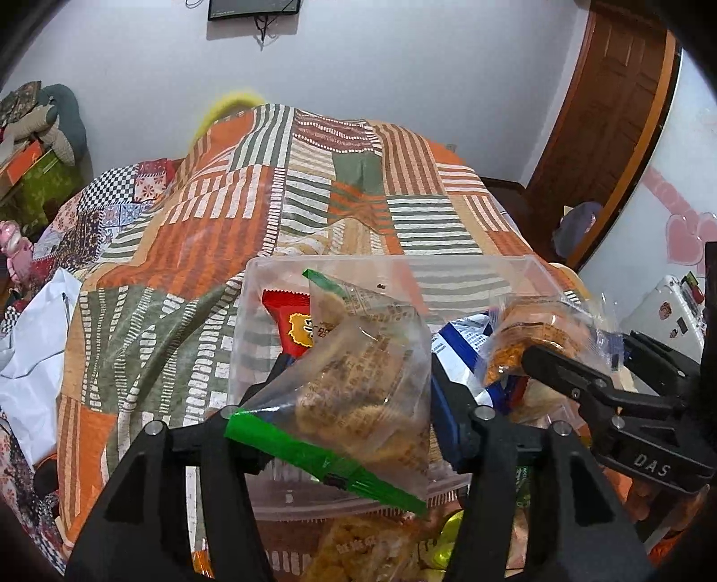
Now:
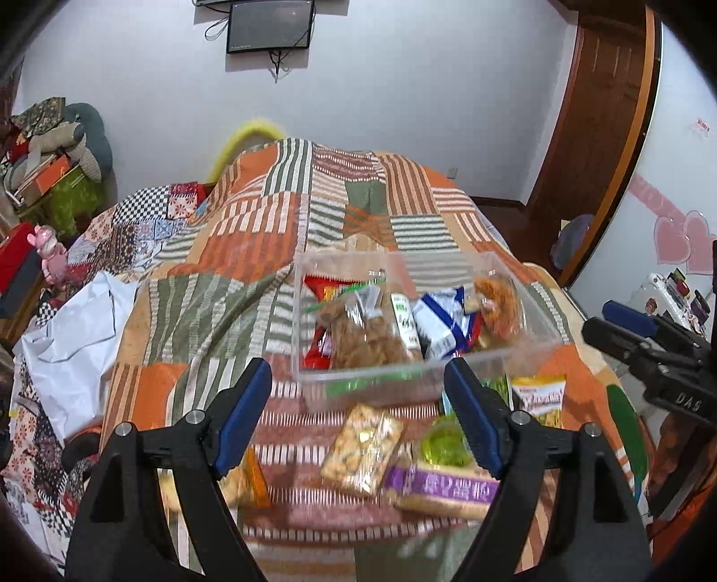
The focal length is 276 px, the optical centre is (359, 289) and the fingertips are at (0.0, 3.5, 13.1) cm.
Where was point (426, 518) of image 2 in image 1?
out of view
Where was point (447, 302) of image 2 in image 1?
[474, 335]
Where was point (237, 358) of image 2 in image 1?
[172, 418]
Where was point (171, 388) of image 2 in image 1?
[103, 449]
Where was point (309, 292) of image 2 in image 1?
[268, 316]
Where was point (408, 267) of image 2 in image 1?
[417, 276]
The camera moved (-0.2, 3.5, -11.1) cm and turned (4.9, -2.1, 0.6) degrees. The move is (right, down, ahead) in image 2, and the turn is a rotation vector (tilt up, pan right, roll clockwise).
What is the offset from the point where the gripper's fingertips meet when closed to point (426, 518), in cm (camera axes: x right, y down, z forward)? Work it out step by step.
In image 1: out of view, so can't triangulate
Estimated depth ≈ 15.3 cm
Right of the camera ≈ 5.2 cm
Down from the camera ≈ 17.7 cm
Offset = (right, down, depth) - fingertips = (5.2, 17.7, 15.3) - (0.0, 3.5, 13.1) = (5.2, 14.2, 2.2) cm
Is that point where the fingertips would close? no
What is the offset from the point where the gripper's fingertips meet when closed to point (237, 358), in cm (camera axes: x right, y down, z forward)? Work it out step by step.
In image 1: (172, 418)
Lens distortion: too large to triangulate
Estimated depth ≈ 25.6 cm
Right of the camera ≈ -12.4 cm
Down from the camera ≈ 7.0 cm
Offset = (right, down, depth) - fingertips = (-12.4, 7.0, 25.6) - (0.0, 3.5, 13.1) = (-12.4, 3.5, 12.5) cm
Is that point where the fingertips would close? no
